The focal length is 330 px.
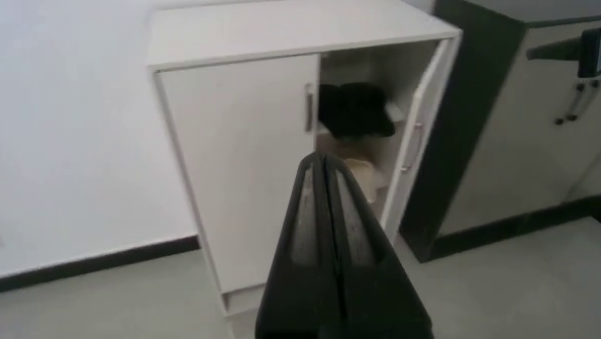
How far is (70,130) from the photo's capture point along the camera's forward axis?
740 mm

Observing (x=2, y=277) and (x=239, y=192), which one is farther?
(x=2, y=277)

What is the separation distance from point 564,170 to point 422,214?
0.44m

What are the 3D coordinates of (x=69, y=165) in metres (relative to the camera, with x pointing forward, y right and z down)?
(0.790, -0.559, -0.010)

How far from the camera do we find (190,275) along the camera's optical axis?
103.3cm

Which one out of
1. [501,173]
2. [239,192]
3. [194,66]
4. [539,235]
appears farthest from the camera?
[539,235]

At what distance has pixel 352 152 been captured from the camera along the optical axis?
962 millimetres

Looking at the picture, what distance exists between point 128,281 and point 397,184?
853 millimetres

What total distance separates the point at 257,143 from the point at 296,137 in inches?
2.78

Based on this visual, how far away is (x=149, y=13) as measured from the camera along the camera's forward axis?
647mm

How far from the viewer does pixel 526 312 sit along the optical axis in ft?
3.28

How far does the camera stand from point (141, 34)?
0.66 metres

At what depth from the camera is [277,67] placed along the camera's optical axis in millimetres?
492

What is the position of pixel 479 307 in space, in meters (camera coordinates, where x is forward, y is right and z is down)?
(1.004, 0.545, 0.420)

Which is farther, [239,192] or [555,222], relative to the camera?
[555,222]

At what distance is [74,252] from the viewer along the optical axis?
96.4 cm

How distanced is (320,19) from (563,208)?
115.6 cm

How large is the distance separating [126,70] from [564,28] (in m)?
0.86

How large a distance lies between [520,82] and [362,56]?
35.4 cm

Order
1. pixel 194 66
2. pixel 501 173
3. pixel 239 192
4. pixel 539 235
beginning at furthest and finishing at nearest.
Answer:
1. pixel 539 235
2. pixel 501 173
3. pixel 239 192
4. pixel 194 66

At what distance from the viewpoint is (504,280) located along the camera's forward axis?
1.07m

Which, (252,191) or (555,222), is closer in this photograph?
(252,191)

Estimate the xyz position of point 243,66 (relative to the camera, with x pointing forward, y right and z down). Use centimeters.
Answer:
(47.4, -8.1, -14.7)
